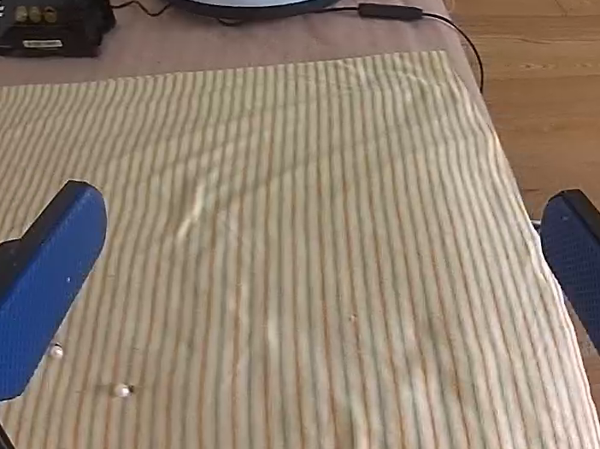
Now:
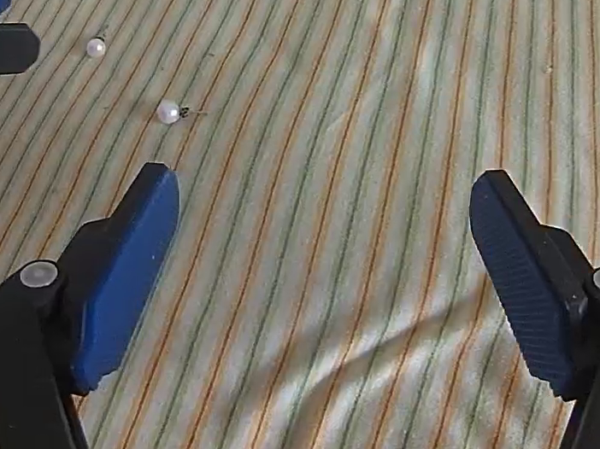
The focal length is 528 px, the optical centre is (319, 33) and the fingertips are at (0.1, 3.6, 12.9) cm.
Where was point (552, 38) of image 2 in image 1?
[352, 295]
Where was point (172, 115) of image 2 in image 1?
[124, 392]
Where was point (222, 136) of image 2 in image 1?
[160, 399]
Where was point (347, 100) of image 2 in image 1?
[229, 365]
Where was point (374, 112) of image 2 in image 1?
[247, 369]
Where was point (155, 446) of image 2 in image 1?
out of view
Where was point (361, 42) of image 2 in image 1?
[229, 326]
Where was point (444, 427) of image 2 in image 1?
out of view
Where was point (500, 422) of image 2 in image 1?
out of view
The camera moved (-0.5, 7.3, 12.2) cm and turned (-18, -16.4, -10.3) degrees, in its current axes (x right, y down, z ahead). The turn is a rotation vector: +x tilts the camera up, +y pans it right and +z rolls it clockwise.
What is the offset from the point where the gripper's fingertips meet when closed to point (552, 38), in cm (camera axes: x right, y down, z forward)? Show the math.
In image 1: (352, 295)
Lens distortion: too large to triangulate
Depth ≈ 20.4 cm
Right of the camera ≈ 9.7 cm
Down from the camera ≈ 0.2 cm
Offset = (right, down, depth) - fingertips = (9.7, 0.2, 20.4) - (0.1, 3.6, 12.9) = (9.6, -3.4, 7.5) cm
Is that point where the fingertips would close? no
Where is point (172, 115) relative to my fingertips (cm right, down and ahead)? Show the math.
In image 1: (124, 392)
Lens distortion: too large to triangulate
Depth ≈ 19.0 cm
Right of the camera ≈ -5.5 cm
Down from the camera ≈ 3.1 cm
Offset = (right, down, depth) - fingertips = (-5.5, 3.1, 19.0) - (0.1, 3.6, 12.9) = (-5.6, -0.5, 6.1) cm
Is that point where the fingertips would close? no
